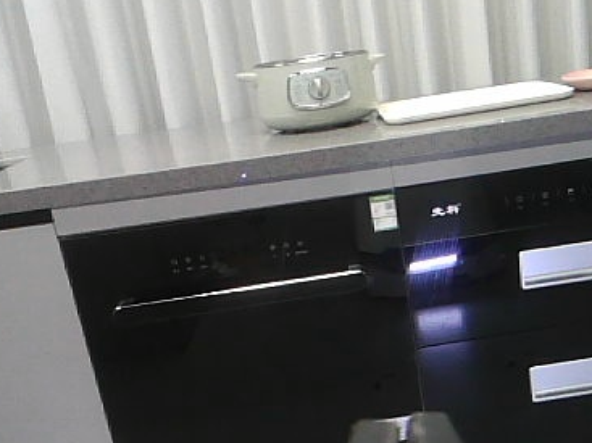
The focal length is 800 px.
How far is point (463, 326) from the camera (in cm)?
149.6
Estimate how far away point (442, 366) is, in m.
1.52
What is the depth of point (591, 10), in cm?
196.4
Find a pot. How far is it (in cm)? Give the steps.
Position in the image: (320, 89)
Edges: (256, 98), (373, 84)
Size in the image = sqrt((373 - 256)^2 + (98 - 84)^2) = 118 px
True size: about 23.0 cm
Distance = focal length * true size / size in the image = 800 * 23.0 / 118 = 155.9 cm
